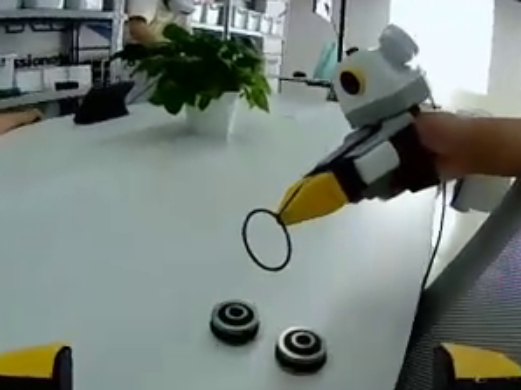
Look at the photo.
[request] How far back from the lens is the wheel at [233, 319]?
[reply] Estimated at 11.8 in.
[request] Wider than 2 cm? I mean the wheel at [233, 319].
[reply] yes
